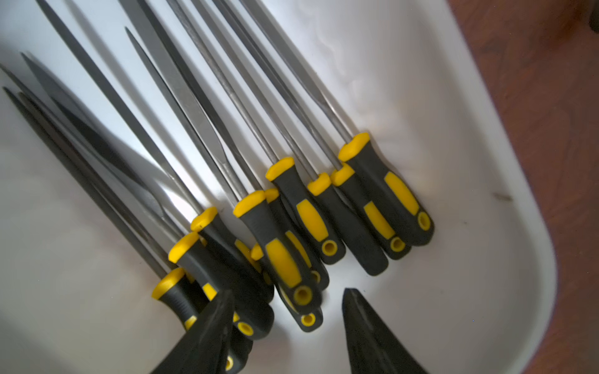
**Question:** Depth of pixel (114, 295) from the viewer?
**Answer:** Roughly 104 millimeters.

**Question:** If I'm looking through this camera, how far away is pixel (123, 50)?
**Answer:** Approximately 99 millimeters.

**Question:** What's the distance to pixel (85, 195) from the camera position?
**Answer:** Depth: 111 millimeters.

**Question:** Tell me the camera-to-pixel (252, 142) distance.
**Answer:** I'd say 111 millimeters.

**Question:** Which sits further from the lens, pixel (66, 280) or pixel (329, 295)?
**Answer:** It would be pixel (329, 295).

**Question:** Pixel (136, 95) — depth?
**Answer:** 103 millimeters or so.

